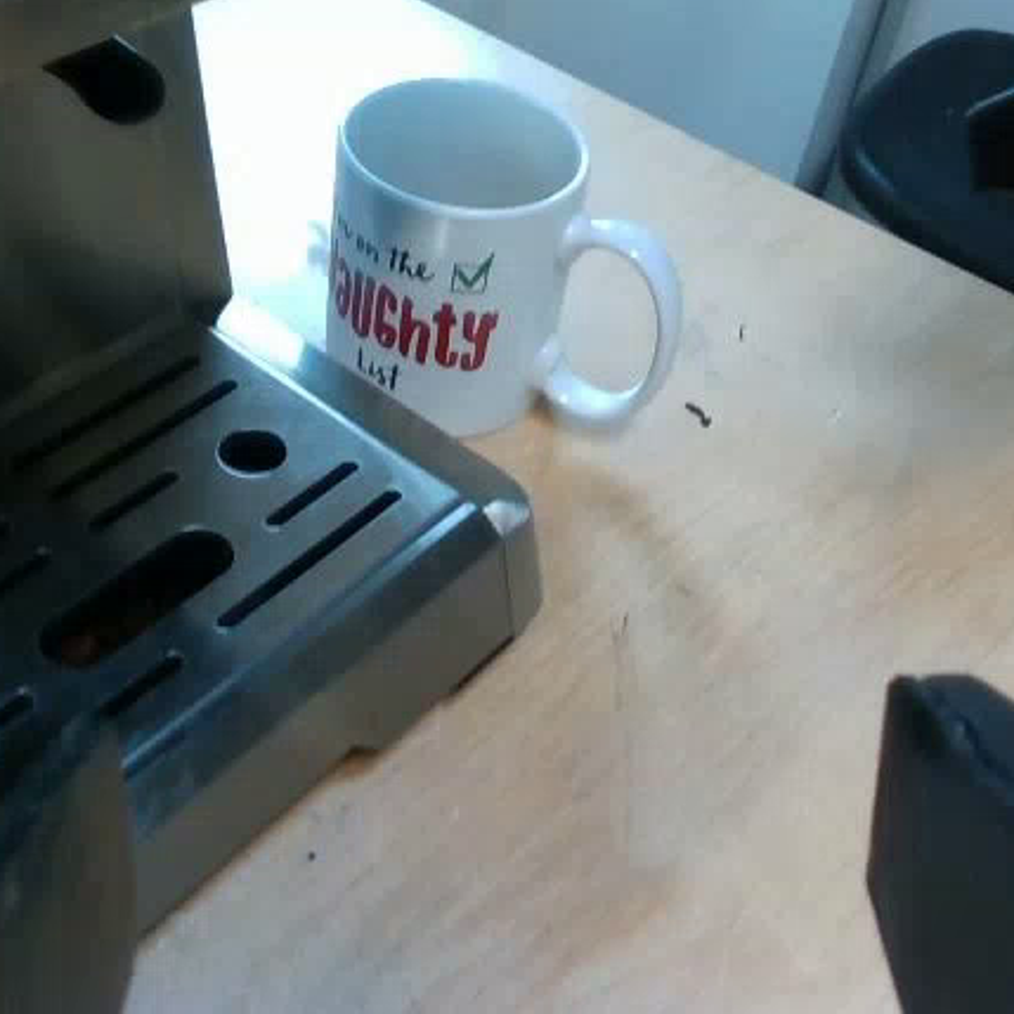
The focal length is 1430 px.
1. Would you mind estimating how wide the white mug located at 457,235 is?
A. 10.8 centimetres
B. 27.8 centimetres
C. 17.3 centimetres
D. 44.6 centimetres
A.
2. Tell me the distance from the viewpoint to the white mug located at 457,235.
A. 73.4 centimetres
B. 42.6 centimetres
B.
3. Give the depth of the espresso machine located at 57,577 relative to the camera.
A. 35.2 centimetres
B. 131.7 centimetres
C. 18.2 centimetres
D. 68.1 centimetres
A.
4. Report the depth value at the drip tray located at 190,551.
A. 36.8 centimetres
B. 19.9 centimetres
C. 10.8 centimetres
A.
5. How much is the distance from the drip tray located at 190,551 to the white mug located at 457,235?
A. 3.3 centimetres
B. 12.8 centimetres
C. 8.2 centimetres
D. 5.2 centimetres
B.
